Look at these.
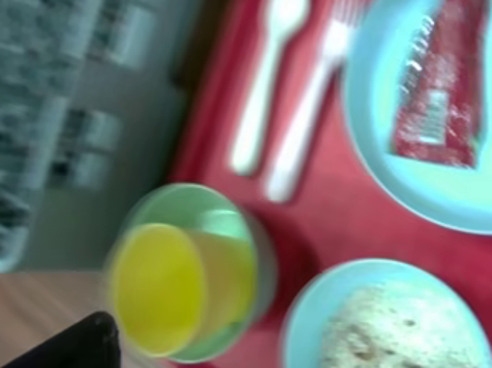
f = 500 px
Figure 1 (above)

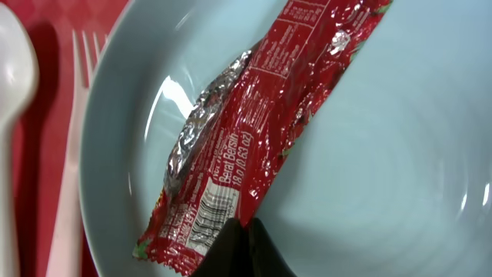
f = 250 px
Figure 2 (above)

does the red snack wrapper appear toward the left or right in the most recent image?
right
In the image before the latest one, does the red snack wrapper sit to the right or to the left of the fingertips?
right
